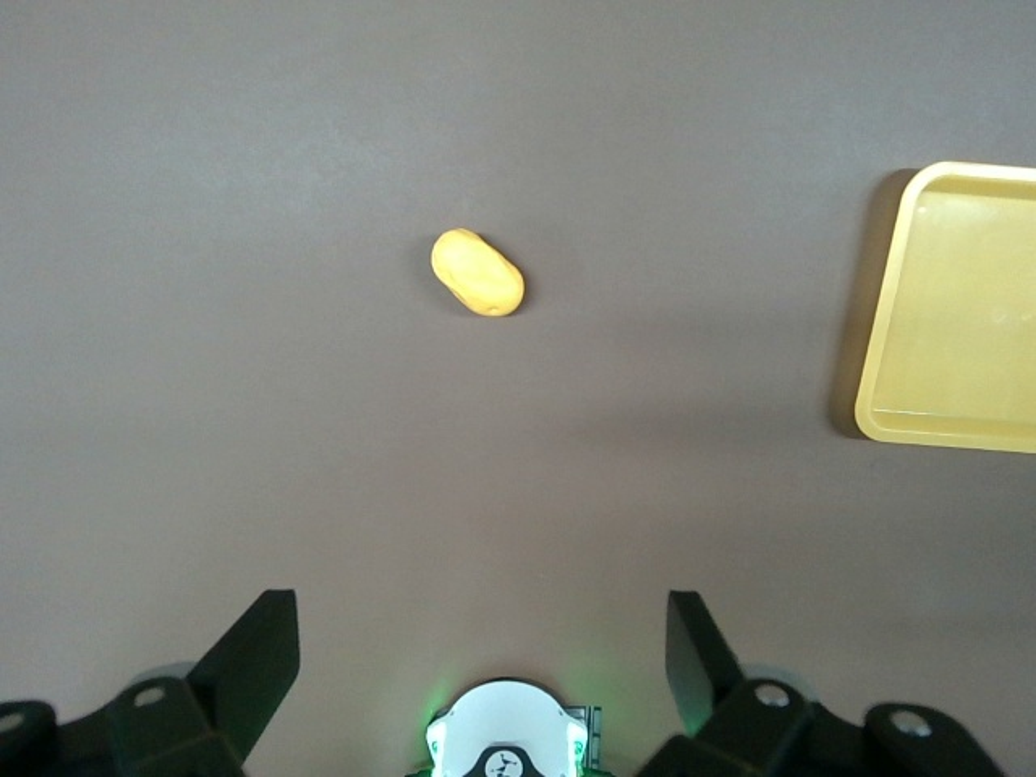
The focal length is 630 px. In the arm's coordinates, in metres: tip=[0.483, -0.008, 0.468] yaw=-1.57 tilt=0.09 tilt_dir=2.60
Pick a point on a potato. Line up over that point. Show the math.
Potato: pixel (478, 272)
Going straight down, the gripper lands at: (534, 380)
Error right in the picture ≈ -0.044 m
Error up in the picture ≈ 0.104 m
Picture right, in the arm's axes = (cos(yaw), sin(yaw)) = (cos(-1.57), sin(-1.57)) = (0.001, -1.000)
Picture up, in the arm's axes = (-sin(yaw), cos(yaw)) = (1.000, 0.001)
Move = error right * picture right + error up * picture up = -0.044 * (0.001, -1.000) + 0.104 * (1.000, 0.001) = (0.104, 0.044) m
Goal = tip + move = (0.483, -0.008) + (0.104, 0.044) = (0.587, 0.036) m
Distance to move = sqrt(0.104^2 + 0.044^2) = 0.113 m
Lined up before the move (within 0.02 m)? 0.113 >= 0.02, so no
